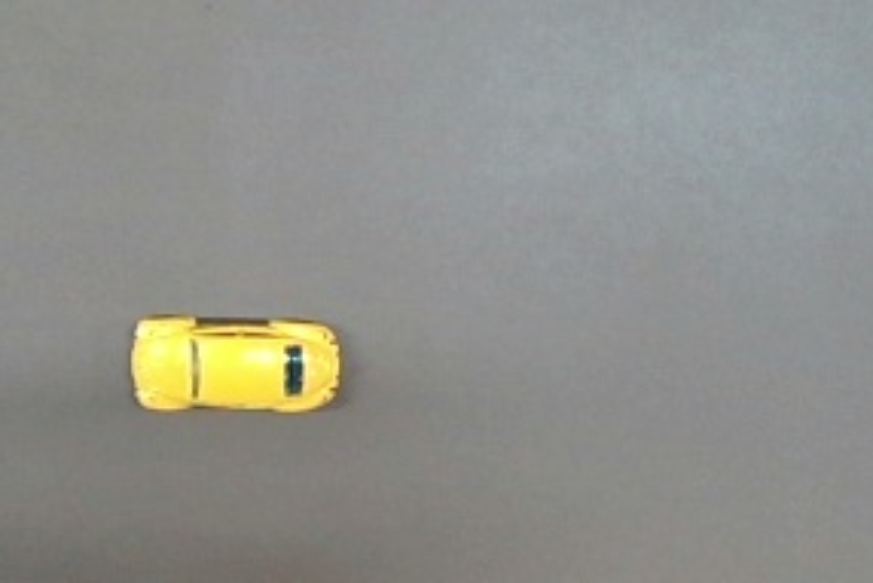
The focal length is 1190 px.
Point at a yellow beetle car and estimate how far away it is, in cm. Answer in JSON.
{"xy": [190, 361], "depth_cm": 57.9}
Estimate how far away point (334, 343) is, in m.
0.599
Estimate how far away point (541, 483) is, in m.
0.626
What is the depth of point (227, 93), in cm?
59.2
